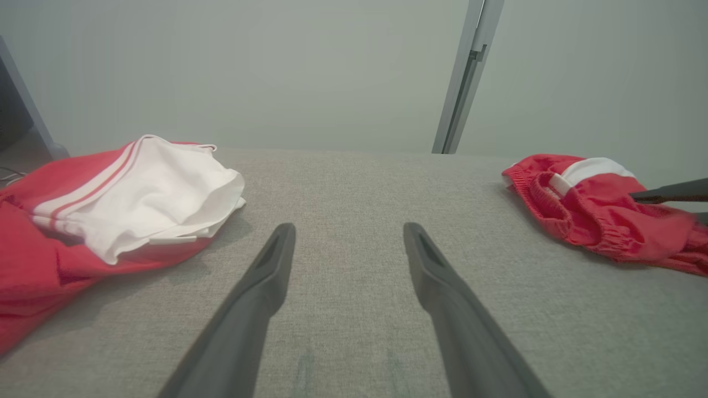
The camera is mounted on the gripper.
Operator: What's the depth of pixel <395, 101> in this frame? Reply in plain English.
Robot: From where the picture was taken, pixel <395, 101> is about 63.1 cm away.
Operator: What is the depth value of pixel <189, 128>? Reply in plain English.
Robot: Pixel <189, 128> is at a depth of 63.6 cm.
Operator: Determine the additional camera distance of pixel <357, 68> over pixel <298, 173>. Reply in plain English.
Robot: Seen from the camera, pixel <357, 68> lies further off than pixel <298, 173> by about 26.4 cm.
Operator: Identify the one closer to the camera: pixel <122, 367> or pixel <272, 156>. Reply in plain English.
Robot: Depth-wise, of pixel <122, 367> and pixel <272, 156>, the nearer is pixel <122, 367>.
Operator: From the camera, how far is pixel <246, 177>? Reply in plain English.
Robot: The depth at pixel <246, 177> is 30.9 cm.
